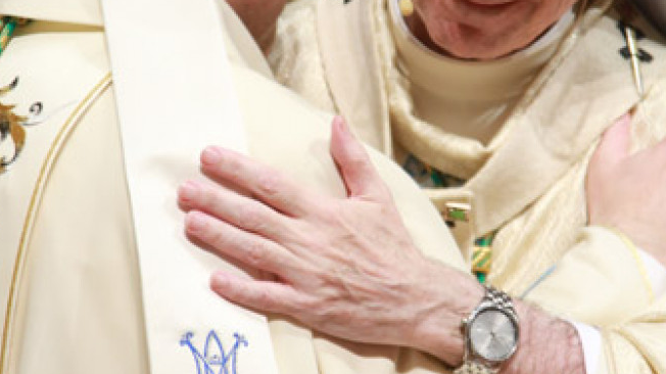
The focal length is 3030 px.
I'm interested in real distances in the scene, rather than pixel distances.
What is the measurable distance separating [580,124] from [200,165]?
1.92 m

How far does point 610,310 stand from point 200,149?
1.35 m

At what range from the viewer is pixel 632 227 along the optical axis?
18.5ft

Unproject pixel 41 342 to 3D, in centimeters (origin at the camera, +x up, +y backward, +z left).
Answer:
(-21, -410, 39)

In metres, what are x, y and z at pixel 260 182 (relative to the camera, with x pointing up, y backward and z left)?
(0.01, -4.24, 0.10)

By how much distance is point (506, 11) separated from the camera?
5.94 m

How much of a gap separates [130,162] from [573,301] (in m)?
1.41

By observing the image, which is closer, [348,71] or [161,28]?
[161,28]

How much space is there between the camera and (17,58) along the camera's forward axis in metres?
4.45

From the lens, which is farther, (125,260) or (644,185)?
(644,185)

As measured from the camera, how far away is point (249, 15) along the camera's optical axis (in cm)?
547

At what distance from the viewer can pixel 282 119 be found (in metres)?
4.41

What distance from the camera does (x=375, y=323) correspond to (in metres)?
4.34

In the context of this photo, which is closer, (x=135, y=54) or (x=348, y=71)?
(x=135, y=54)

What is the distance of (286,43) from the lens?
657 cm

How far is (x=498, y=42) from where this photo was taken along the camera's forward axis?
19.7ft

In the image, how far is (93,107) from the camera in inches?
168

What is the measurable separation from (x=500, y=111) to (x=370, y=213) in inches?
72.2

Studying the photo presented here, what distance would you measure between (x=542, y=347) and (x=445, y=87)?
4.61 ft

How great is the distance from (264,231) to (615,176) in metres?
1.68

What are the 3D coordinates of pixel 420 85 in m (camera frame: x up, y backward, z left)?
(0.21, -6.27, -0.18)
